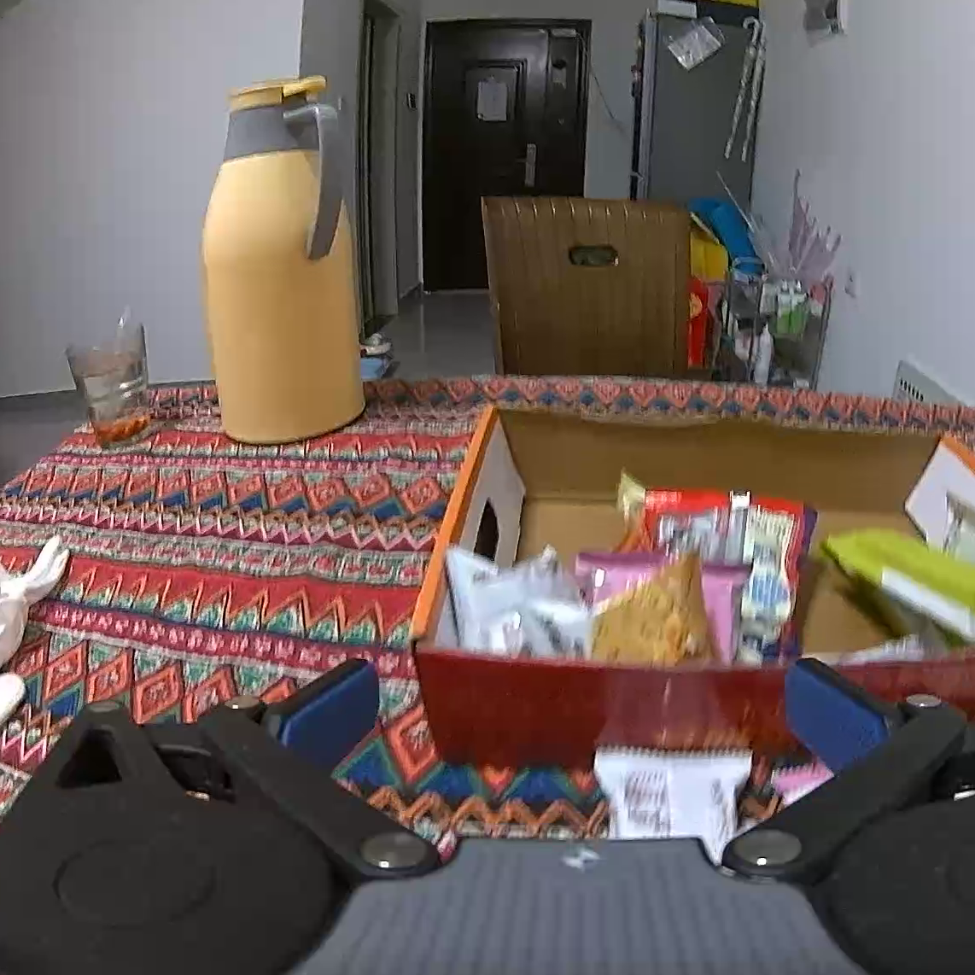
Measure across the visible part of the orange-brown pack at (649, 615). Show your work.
True size ≈ 4.4 cm
Endpoints: (592, 626), (705, 605)
Apparent size = √((705 - 592)² + (626 - 605)²) = 115 px
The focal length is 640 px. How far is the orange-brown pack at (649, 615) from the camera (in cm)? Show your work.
Distance from the camera = focal length × true size / apparent size = 640 × 4.4 / 115 = 24.5 cm
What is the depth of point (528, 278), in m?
1.078
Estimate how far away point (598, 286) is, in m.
1.120
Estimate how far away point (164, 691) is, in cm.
26.0
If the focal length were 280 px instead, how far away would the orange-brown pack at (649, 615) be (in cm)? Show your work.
Distance from the camera = focal length × true size / apparent size = 280 × 4.4 / 115 = 10.7 cm
